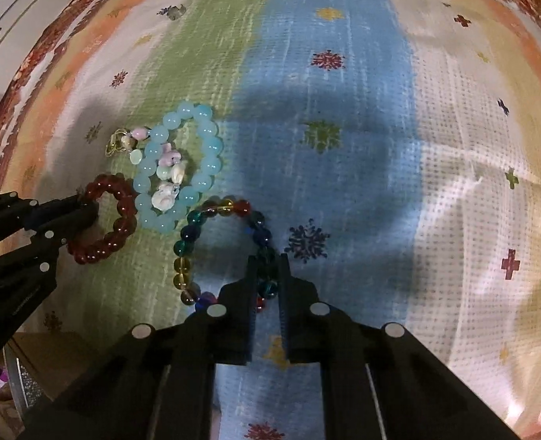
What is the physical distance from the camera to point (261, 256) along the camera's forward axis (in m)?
0.118

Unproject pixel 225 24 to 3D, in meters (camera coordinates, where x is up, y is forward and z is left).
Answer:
(0.172, 0.159, 0.040)

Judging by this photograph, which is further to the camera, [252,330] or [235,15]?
[235,15]

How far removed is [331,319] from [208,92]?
15.2cm

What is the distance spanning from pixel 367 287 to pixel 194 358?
85 mm

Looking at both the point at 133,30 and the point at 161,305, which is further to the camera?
the point at 133,30

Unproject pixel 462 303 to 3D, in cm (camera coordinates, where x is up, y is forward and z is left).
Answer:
(-4.8, 9.5, -10.5)

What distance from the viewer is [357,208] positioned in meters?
0.116

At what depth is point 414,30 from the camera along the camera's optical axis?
127mm

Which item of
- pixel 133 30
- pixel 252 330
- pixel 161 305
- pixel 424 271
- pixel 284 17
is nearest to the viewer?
pixel 252 330

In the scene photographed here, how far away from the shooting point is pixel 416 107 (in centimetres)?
11.7

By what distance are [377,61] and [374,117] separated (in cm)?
5.0

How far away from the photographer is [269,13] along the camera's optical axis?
15.3 cm

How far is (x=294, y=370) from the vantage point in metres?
0.105

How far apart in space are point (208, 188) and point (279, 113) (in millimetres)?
60

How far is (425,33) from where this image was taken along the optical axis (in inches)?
4.90

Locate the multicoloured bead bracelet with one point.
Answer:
(190, 234)

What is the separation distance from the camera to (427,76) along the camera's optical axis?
0.118 meters
